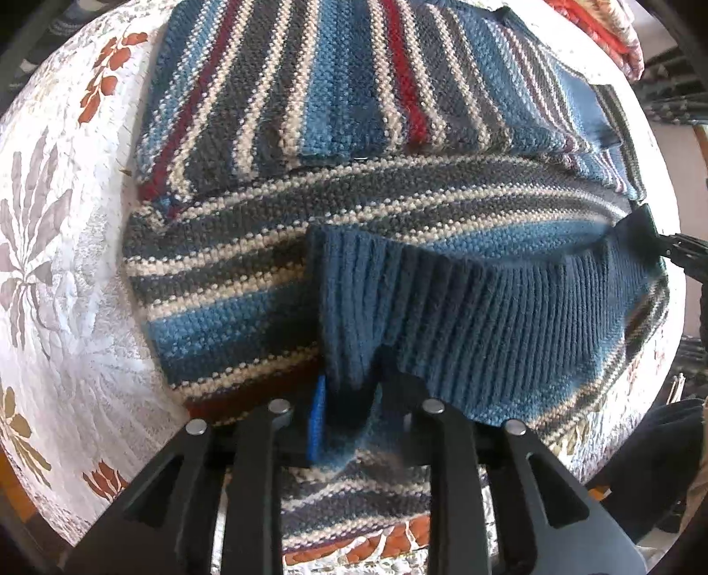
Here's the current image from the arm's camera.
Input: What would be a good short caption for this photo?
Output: Grippers handling striped, ribbed knitwear
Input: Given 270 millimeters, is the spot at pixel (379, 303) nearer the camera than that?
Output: yes
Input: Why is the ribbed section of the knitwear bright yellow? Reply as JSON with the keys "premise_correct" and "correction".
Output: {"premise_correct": false, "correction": "The ribbed section is dark blue, not bright yellow."}
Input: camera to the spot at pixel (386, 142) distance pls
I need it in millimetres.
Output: Looks like 109 millimeters.
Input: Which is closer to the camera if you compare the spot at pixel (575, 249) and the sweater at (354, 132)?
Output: Closer: the sweater at (354, 132)
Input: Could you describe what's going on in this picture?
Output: A black gripper in the foreground is at a piece of knitwear with stripes and a dark blue ribbed section, while another dark gripper at the right edge reaches the far end of the ribbing. The knitwear is spread over a pale surface patterned with leaves.
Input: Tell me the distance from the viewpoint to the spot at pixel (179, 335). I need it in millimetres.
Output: That's 99 millimeters.
